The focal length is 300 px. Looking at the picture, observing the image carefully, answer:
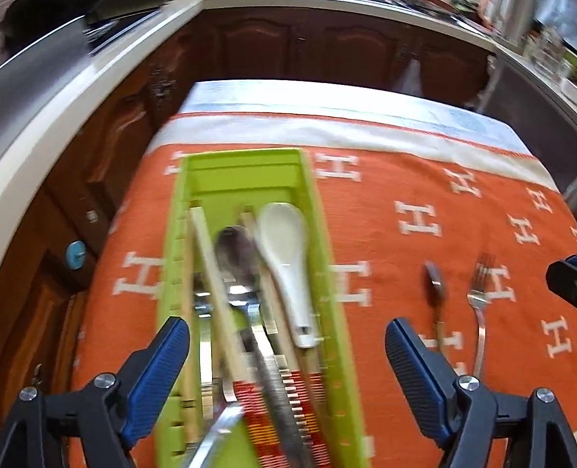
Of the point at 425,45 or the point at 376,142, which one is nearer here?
the point at 376,142

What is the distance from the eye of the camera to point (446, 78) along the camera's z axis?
913 mm

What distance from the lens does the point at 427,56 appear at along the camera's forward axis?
854 mm

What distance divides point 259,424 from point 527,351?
263 mm

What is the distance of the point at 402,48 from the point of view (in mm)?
840

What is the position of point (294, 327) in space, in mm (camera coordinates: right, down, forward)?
(5, 68, 207)

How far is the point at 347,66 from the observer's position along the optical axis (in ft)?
3.01

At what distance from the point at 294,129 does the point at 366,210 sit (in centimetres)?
15.5

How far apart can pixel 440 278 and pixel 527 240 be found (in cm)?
18.4

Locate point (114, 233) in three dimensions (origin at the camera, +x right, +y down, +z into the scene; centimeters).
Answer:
(-18.3, -0.2, 27.3)

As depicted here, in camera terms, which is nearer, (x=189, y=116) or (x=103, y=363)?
(x=103, y=363)

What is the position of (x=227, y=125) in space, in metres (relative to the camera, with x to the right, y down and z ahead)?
(-0.083, -0.149, 0.377)

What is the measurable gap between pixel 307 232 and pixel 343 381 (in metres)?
0.13

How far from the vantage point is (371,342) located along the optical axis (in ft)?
0.71

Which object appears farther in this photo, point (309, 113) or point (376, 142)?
point (309, 113)

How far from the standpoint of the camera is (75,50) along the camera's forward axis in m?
0.29

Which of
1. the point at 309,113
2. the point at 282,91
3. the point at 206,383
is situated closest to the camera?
the point at 206,383

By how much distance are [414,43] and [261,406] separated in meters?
1.12

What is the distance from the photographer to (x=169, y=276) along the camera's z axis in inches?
7.68

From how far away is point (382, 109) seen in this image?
1.463 feet

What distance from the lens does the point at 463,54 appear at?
0.82m

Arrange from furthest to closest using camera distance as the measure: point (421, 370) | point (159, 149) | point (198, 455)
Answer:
point (159, 149)
point (198, 455)
point (421, 370)

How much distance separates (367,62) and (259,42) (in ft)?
1.25
